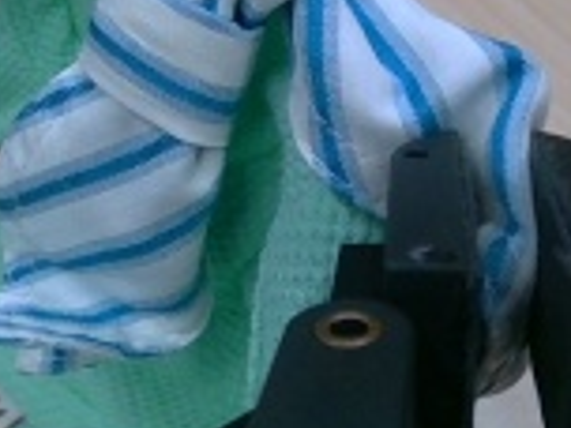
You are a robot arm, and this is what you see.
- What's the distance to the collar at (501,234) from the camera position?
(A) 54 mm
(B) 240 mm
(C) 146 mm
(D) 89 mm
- D
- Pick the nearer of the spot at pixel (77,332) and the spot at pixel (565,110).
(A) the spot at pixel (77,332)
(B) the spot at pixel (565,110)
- A
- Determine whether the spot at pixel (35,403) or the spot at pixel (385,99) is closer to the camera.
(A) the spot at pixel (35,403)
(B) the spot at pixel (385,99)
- B
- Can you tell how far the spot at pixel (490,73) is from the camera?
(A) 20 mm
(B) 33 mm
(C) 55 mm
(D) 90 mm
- D
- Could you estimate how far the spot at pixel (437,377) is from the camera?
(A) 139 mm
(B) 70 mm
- B
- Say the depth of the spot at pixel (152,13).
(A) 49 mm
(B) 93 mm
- B
